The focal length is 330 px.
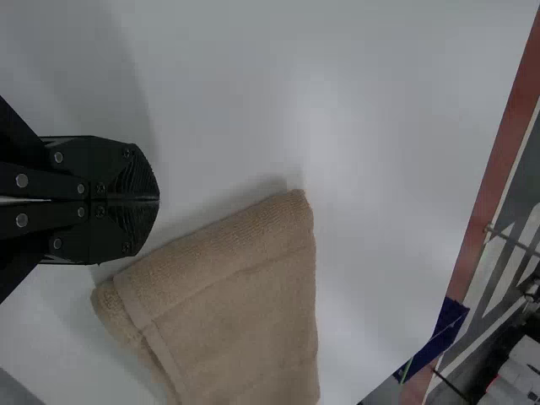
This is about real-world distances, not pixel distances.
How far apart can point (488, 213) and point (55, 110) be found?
3607 mm

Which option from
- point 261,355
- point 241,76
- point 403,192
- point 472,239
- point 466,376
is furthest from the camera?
point 466,376

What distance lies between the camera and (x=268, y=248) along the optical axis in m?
0.270

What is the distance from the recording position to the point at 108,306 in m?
0.216

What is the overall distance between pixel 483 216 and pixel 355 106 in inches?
130.89

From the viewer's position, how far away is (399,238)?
0.459m

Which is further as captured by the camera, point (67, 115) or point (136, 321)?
point (136, 321)

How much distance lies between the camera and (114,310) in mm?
218

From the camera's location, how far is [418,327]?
70.0 centimetres

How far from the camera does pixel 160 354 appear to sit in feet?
0.861

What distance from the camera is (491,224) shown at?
10.582 ft

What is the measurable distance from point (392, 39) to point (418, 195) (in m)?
0.217

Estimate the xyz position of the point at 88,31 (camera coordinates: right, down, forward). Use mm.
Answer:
(-91, -85, 165)

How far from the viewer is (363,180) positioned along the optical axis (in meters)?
0.350

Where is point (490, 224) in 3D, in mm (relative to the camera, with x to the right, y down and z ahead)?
(2168, 251, 3219)

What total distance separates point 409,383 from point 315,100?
5.562 m

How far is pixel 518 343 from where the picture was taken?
6902mm

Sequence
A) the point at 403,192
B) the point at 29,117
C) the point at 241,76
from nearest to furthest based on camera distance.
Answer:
the point at 29,117 → the point at 241,76 → the point at 403,192

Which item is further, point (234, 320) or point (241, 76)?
point (234, 320)

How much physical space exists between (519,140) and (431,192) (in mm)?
2899

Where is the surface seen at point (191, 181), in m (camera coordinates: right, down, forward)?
(-0.056, -0.012, 0.236)

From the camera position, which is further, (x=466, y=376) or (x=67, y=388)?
(x=466, y=376)

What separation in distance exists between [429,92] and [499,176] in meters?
3.038
